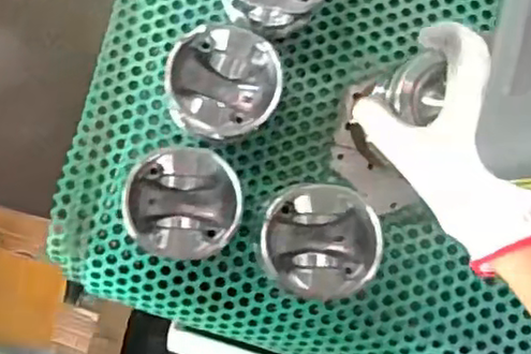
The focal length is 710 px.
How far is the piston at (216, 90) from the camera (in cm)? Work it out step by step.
Edges: (163, 83), (283, 83)
Physical span ≈ 8.8 cm
Span in the image = 283 - 163 = 120 px
Distance = focal length · physical span / span in the image = 710 · 8.8 / 120 = 52.1 cm
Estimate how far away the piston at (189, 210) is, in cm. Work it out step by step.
Edges: (122, 203), (242, 203)
Physical span ≈ 8.6 cm
Span in the image = 242 - 122 = 120 px
Distance = focal length · physical span / span in the image = 710 · 8.6 / 120 = 50.9 cm
